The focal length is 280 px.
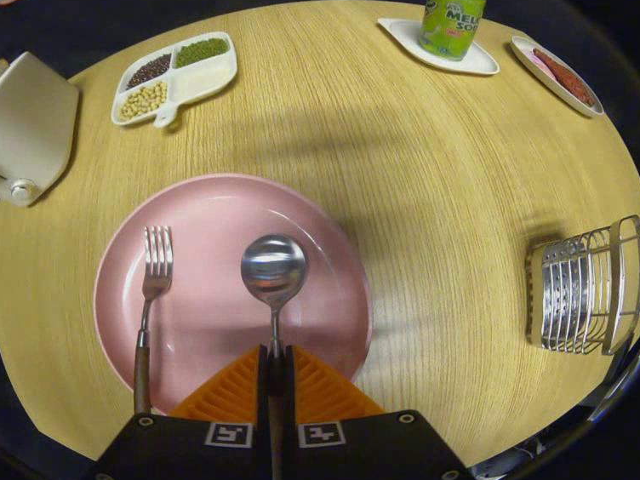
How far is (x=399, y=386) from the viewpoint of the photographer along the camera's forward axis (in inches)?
7.29

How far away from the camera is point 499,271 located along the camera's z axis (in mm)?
199

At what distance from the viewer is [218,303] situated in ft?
0.633

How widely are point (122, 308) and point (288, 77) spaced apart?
0.300 m

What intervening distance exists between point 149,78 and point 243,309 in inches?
12.91

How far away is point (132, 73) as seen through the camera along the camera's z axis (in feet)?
0.818

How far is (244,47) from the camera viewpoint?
0.851 feet

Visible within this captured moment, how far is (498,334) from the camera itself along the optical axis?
18.9 centimetres

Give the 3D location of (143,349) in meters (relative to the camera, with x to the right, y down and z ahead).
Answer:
(-0.127, 0.095, 0.162)

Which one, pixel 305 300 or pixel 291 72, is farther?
pixel 291 72

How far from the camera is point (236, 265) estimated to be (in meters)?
0.198

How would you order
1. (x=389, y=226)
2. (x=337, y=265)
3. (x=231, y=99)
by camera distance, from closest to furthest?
(x=337, y=265), (x=389, y=226), (x=231, y=99)

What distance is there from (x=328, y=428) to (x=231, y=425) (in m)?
0.029

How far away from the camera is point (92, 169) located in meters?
0.233

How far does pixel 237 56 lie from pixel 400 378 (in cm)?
41.3

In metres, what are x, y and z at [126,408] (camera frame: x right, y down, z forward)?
(-0.185, 0.200, 0.179)

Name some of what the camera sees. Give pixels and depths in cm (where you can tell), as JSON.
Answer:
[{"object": "steel spoon", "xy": [274, 270]}, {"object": "pink plate", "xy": [202, 208], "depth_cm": 20.3}, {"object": "fork", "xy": [153, 277], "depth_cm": 19.2}, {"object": "wire cutlery holder", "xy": [586, 287]}, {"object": "green can", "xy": [451, 11]}, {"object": "white toaster", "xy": [14, 132]}]

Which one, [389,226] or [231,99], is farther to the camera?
[231,99]
